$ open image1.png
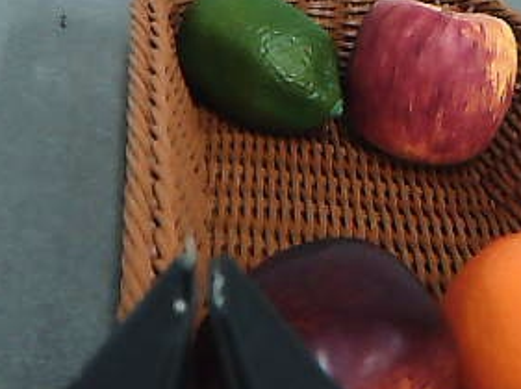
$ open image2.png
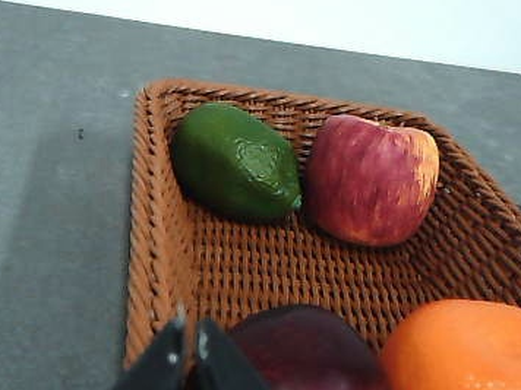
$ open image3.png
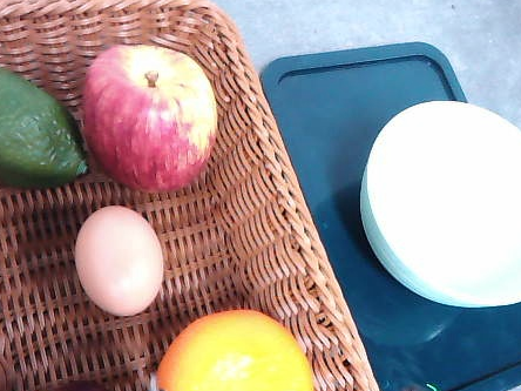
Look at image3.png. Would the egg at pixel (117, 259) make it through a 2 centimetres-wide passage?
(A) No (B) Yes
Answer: A
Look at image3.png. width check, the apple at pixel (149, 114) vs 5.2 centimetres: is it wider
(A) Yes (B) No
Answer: A
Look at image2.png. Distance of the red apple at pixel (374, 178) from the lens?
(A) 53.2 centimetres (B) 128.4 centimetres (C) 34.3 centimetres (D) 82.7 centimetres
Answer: C
